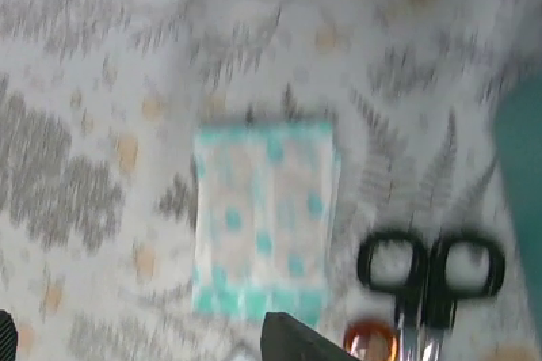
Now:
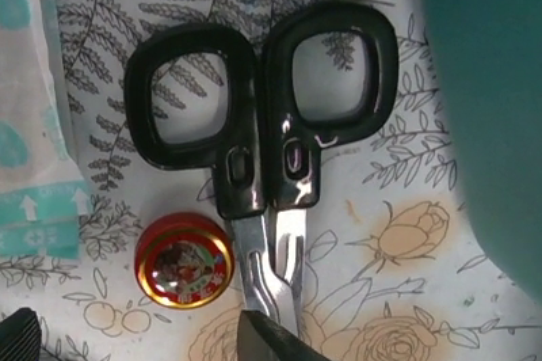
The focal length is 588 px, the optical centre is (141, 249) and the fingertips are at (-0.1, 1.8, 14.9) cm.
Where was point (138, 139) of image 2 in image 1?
[361, 276]
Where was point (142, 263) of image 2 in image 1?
[348, 338]
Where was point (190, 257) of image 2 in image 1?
[375, 341]
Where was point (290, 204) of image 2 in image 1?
[436, 326]
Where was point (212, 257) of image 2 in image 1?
[387, 343]
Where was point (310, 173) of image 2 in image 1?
[451, 314]
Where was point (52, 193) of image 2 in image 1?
[311, 294]
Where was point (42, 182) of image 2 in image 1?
[307, 287]
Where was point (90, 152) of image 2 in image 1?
[334, 278]
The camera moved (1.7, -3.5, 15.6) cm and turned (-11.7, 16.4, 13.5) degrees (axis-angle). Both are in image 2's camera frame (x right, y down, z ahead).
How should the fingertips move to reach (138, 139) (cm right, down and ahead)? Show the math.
Match in image 1: (361, 276)
Lens distortion: small, but the parallax is too slight for a reliable depth
Estimated depth ≈ 13.9 cm
Right of the camera = (x - centre x) × depth / focal length = (138 - 141) × 13.9 / 588 = -0.1 cm
Down from the camera = (y - centre y) × depth / focal length = (139 - 249) × 13.9 / 588 = -2.6 cm
From the fingertips = (right, down, depth) - fingertips = (-0.1, -2.6, 13.9) - (-0.1, 1.8, 14.9) = (0.0, -4.4, -1.0) cm
If I closed now, would that point be between the fingertips? no
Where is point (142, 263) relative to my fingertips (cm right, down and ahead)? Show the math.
Match in image 1: (348, 338)
Lens distortion: small
Without the rotation = (348, 338) rotated by (11.7, -16.4, -13.5) degrees = (173, 187)
Disparity in y = 187 - 263 = -76 px
Pixels from centre = 187 - 249 = -62 px
Depth = (focal length × move down - pixels from centre × move ahead) / disparity = (588 × (-3.5) - (-62) × 15.6) / (-76) = (-2058 - (-967.2)) / (-76) = -1090.8 / (-76) = 14.4 cm
Right of the camera = (x - centre x) × depth / focal length = (142 - 141) × 14.4 / 588 = 0.0 cm
Down from the camera = (y - centre y) × depth / focal length = (263 - 249) × 14.4 / 588 = 0.3 cm
From the fingertips = (right, down, depth) - fingertips = (0.0, 0.3, 14.4) - (-0.1, 1.8, 14.9) = (0.1, -1.5, -0.5) cm
If I closed now, would that point be between the fingertips? maybe
